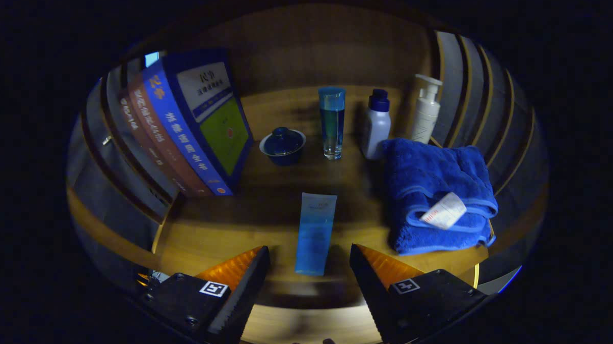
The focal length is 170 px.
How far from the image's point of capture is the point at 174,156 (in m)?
0.178

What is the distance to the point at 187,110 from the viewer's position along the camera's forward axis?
150 mm

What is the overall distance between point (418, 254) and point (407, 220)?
7.4 cm

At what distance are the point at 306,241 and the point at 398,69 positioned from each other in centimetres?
35.3

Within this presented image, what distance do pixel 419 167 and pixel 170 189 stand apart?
1.221 ft

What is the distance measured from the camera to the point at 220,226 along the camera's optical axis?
0.200 meters

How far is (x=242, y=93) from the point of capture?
0.893 feet

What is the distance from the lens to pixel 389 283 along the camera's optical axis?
66mm

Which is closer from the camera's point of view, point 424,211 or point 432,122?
point 424,211

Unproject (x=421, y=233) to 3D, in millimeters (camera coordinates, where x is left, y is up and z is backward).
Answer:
(-105, -62, -116)

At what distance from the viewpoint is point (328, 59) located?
0.218 metres

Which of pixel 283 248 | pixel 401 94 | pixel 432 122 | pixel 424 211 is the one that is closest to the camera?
pixel 424 211

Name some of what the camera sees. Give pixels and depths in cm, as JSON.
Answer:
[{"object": "light blue tube", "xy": [313, 232], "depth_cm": 18.1}, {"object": "folded blue towel", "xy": [435, 193], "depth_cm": 12.2}, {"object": "dark blue lidded bowl", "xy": [282, 144], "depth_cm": 24.2}, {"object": "dark blue cap", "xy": [379, 102], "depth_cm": 18.8}, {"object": "white pump bottle", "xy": [426, 110], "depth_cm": 19.8}, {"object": "wooden countertop", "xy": [209, 237], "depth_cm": 18.6}]

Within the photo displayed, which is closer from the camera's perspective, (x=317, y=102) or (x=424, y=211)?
(x=424, y=211)

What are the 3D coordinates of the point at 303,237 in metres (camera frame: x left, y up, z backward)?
(0.004, -0.086, -0.178)

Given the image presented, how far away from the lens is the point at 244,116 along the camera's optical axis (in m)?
0.308

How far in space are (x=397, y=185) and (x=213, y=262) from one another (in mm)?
238

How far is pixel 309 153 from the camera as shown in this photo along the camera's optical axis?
294mm
